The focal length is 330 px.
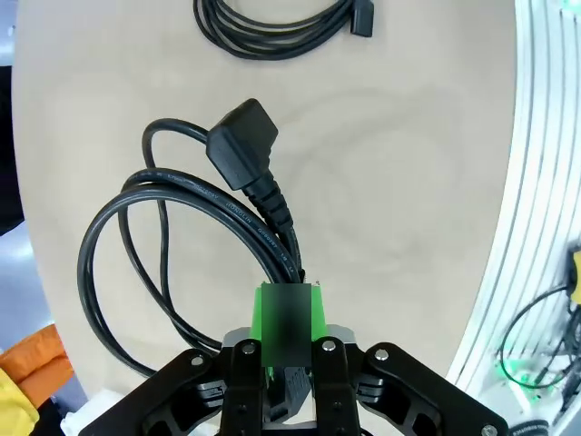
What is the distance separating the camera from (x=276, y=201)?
134 mm

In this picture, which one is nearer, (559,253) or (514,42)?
(514,42)

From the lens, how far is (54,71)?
0.957 feet

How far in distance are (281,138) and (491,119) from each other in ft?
0.620

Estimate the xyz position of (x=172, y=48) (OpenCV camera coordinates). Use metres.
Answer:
(-0.109, -0.166, 0.266)

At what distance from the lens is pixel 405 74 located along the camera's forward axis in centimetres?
24.4

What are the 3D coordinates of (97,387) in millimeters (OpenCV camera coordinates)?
(-350, 296, 478)

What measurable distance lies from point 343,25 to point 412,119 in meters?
0.098

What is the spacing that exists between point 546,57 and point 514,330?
0.444 meters

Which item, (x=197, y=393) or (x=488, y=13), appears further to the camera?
(x=488, y=13)

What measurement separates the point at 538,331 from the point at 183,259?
599mm

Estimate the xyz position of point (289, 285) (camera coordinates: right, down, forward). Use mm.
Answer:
(0, 25, 136)

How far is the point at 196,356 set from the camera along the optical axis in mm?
103

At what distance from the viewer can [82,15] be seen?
0.264 metres

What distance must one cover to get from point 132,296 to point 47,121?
249 millimetres

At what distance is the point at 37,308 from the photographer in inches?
71.98

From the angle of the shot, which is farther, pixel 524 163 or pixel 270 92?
pixel 524 163

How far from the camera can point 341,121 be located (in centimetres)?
26.7

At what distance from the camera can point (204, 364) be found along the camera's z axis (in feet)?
0.327

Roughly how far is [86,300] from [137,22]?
269 mm

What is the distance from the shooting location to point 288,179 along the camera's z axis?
0.959ft

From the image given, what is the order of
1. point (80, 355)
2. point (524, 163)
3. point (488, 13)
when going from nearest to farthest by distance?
point (488, 13)
point (524, 163)
point (80, 355)

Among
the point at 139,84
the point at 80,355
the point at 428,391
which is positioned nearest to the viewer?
the point at 428,391
